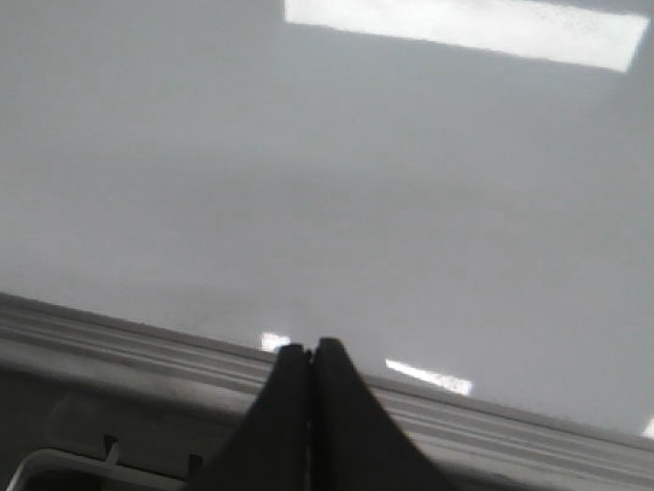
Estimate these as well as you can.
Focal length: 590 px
[INFO] lens-to-spot at pixel (521, 364) distance: 6 inches
[INFO] range the spot at pixel (636, 430) to the spot at pixel (527, 267): 2 inches
[INFO] the spot at pixel (196, 117) to the spot at pixel (285, 87) straight line: 1 inch
[INFO] the spot at pixel (527, 267) depth: 7 inches
[INFO] the spot at pixel (92, 340)–the spot at pixel (521, 364) distance: 5 inches
[INFO] measured depth of the spot at pixel (155, 23): 7 inches
